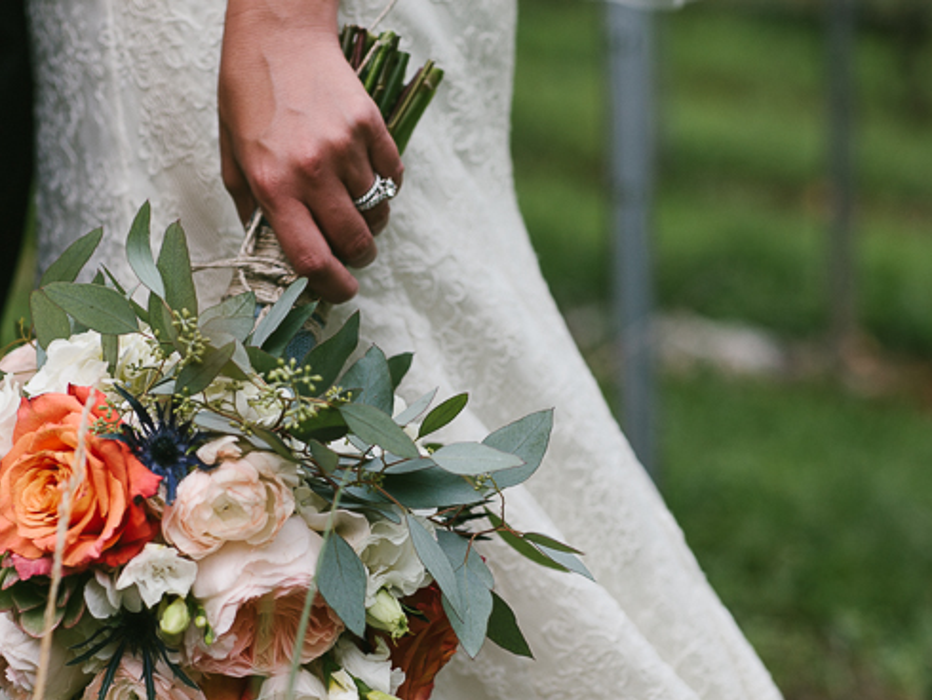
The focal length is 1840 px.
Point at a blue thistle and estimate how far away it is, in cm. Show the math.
Location: (162, 444)
Endpoints: (118, 387), (187, 474)
Size in the image = √((187 − 118)² + (474 − 387)²) = 111 px
True size ≈ 5.1 cm
Depth = focal length × true size / size in the image = 1840 × 5.1 / 111 = 84.5 cm
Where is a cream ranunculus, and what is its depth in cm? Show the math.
Location: (231, 499)
Endpoints: (164, 535), (293, 466)
Size in the image = √((293 − 164)² + (535 − 466)²) = 146 px
True size ≈ 6.5 cm
Depth = focal length × true size / size in the image = 1840 × 6.5 / 146 = 81.9 cm
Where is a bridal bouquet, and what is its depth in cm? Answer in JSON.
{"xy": [200, 524], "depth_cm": 81.3}
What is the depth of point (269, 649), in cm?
84.7
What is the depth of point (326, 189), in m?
0.91
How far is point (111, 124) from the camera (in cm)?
101.6
